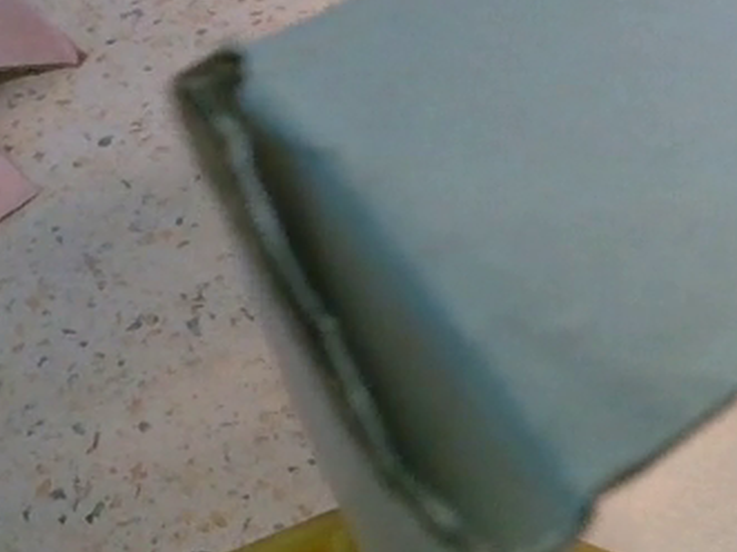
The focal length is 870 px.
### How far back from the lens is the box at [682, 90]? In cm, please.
5.3 centimetres

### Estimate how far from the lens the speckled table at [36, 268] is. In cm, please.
18.9 centimetres

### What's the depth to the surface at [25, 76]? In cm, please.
22.0 centimetres

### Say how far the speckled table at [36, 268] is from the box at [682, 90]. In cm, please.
16.4 centimetres

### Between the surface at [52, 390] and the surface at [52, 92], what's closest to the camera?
the surface at [52, 390]

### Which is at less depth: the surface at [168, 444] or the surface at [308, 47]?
the surface at [308, 47]

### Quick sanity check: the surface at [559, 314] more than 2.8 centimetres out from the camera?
yep

